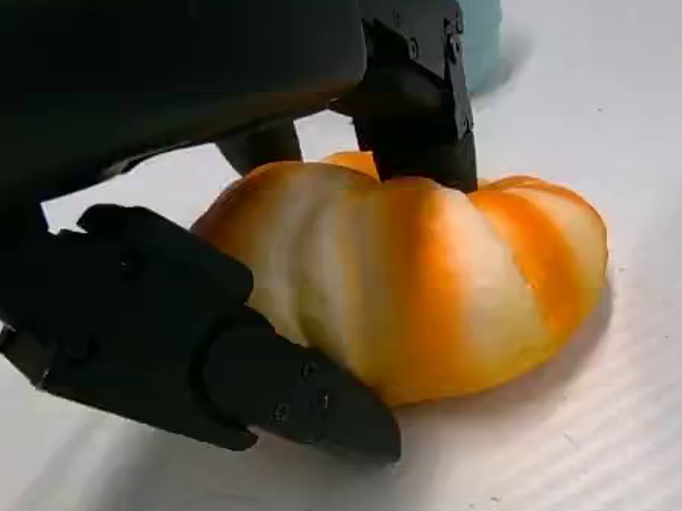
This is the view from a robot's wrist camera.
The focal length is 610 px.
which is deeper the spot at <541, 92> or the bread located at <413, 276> the spot at <541, 92>
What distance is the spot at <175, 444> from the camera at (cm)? 15.6 centimeters
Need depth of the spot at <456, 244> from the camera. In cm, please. 12.2 centimeters
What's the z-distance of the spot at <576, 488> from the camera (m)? 0.113 meters
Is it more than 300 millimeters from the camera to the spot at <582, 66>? nope
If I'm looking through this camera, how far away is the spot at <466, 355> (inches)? 4.8 inches
